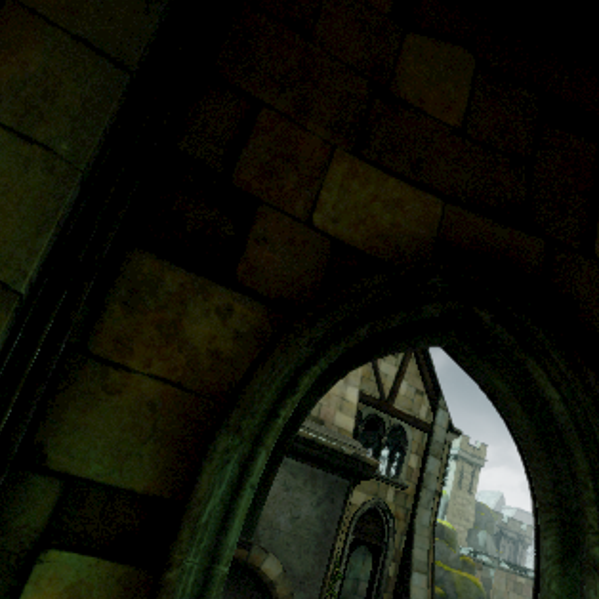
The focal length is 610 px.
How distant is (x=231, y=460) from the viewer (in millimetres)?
2090

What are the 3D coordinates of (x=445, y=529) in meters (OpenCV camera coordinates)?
(9.79, 15.35, 38.97)

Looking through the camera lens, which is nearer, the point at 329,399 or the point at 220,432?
the point at 220,432

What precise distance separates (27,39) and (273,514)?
1248 centimetres

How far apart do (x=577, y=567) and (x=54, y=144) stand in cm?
241

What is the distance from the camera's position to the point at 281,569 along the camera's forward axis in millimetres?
12798

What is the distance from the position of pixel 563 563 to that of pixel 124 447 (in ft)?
5.84

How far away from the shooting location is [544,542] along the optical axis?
246cm

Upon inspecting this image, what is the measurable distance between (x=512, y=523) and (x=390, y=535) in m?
53.2

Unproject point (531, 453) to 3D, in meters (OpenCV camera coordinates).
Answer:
(1.03, 0.68, 2.58)

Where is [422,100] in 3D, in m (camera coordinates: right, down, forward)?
(0.59, -0.93, 2.89)

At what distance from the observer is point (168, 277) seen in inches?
86.5

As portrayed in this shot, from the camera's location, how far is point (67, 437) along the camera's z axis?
1.93 metres

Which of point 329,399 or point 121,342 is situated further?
point 329,399

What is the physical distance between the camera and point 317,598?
1313 centimetres

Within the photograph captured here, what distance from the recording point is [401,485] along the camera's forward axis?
18.5 meters

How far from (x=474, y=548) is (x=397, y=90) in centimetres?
6129

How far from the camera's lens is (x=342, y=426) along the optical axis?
14913 millimetres

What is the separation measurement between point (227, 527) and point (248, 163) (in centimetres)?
136

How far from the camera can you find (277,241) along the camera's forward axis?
2404 millimetres

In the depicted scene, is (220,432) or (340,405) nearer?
(220,432)
